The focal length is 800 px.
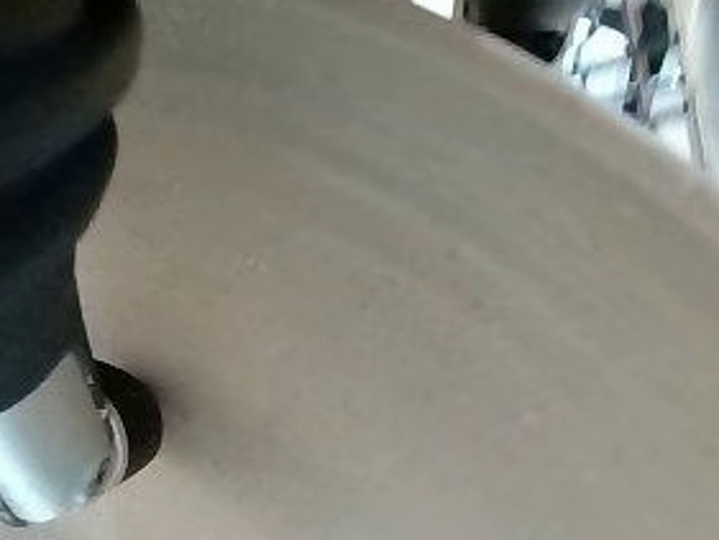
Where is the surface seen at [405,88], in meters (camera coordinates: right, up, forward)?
(0.005, 0.022, 0.109)

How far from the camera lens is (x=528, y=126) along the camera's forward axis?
0.10 m

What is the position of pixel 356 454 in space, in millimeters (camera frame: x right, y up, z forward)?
(0, -34, 147)

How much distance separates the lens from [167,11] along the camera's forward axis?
0.304ft

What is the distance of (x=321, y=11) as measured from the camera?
0.296 ft

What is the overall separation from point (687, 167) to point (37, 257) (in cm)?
6.6

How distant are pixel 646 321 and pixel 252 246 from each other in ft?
0.19

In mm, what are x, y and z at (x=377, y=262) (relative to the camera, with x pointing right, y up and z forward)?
(3, 1, 132)

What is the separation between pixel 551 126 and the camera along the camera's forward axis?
0.309 ft

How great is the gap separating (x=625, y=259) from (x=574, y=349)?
2.7cm

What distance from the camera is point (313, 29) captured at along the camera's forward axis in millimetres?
96

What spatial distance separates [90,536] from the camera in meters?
0.15

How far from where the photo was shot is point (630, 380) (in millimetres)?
133

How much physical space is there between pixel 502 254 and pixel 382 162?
2.3 cm

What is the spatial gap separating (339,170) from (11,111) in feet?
0.22

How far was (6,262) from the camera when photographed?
0.07m

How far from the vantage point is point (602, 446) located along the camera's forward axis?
0.473 ft

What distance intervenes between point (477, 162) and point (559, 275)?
0.075 ft
